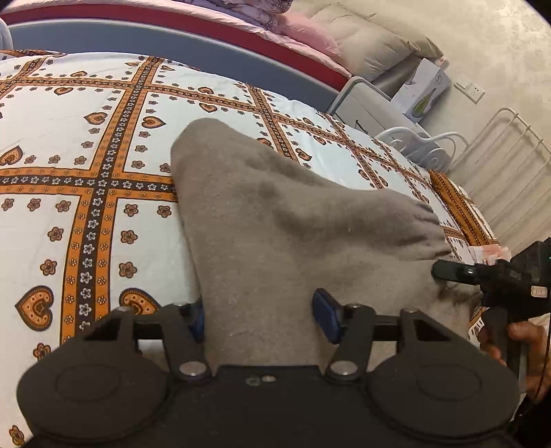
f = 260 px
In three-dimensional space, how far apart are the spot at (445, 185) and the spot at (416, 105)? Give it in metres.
0.579 m.
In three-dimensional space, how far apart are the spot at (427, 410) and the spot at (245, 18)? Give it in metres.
1.248 m.
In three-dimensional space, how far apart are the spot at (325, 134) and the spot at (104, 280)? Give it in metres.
0.433 m.
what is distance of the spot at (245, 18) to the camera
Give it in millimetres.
813 mm.
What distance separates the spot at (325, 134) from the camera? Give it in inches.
17.5 in.
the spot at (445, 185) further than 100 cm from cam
No.
